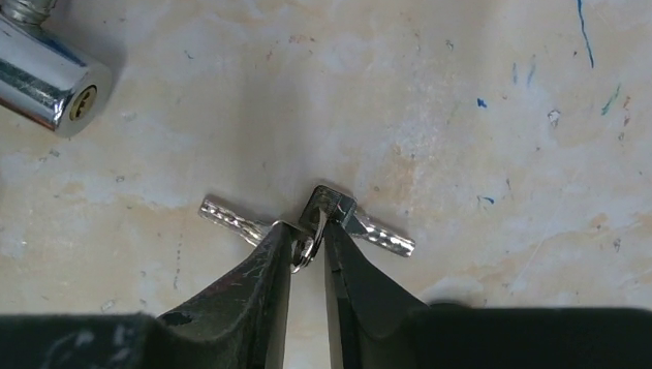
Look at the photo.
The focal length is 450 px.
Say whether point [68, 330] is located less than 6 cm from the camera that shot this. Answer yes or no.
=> Yes.
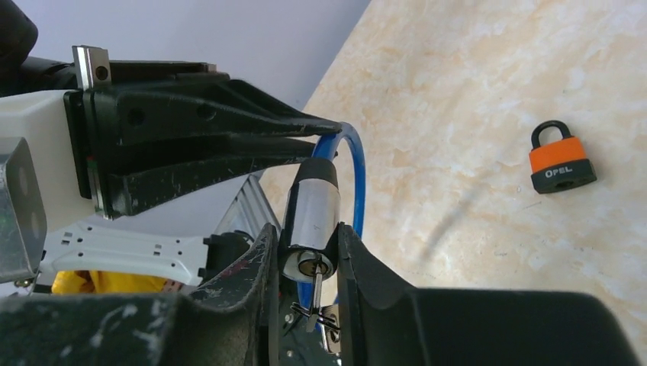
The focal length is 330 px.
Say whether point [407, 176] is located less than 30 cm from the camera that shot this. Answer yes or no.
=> No.
